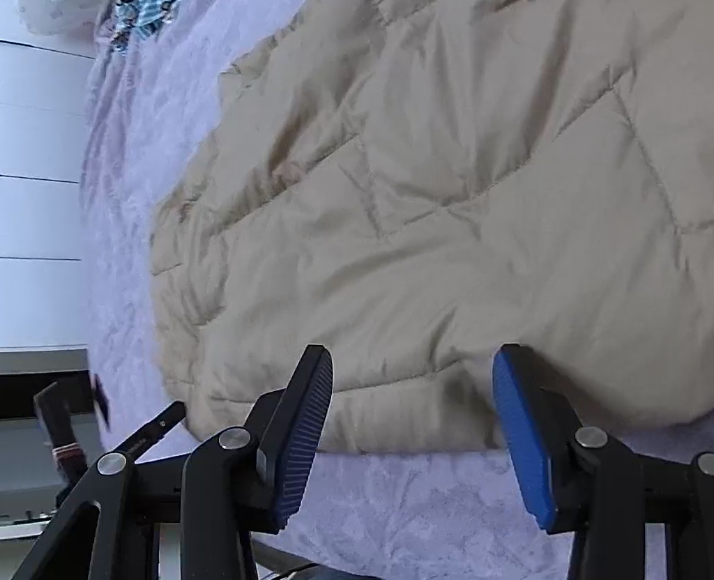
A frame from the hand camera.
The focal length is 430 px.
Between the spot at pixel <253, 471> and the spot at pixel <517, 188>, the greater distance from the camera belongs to the spot at pixel <517, 188>.
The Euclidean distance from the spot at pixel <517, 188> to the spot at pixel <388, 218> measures 2.5 inches.
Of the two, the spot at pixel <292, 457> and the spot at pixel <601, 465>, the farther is the spot at pixel <292, 457>.
